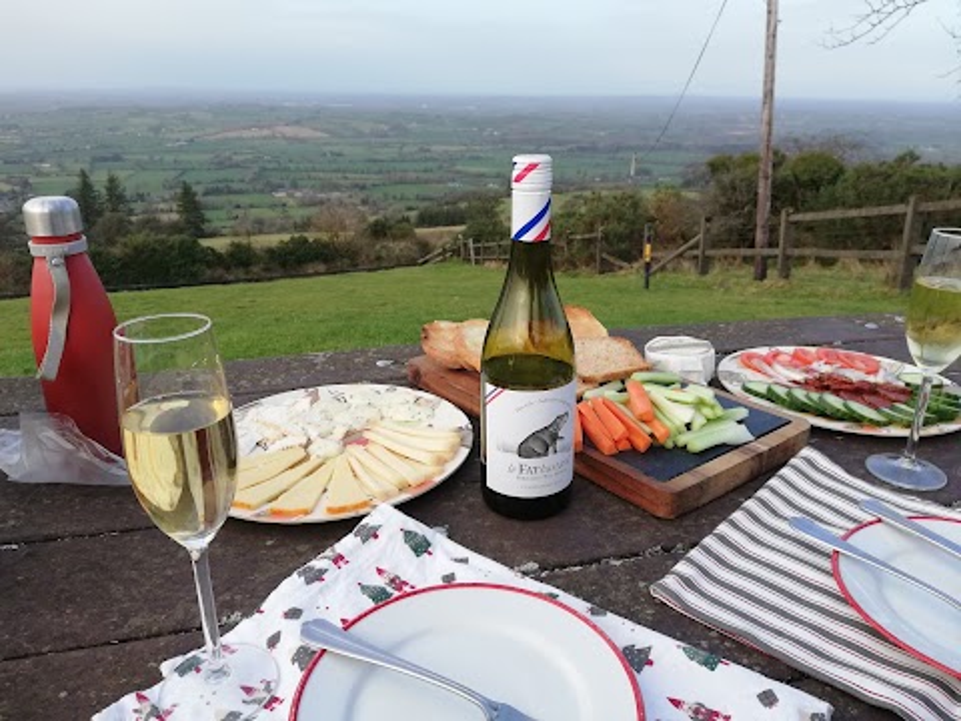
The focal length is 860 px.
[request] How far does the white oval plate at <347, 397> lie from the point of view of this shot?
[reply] I'd say 91.9 centimetres.
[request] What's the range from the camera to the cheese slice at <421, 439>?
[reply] Depth: 81.5 centimetres.
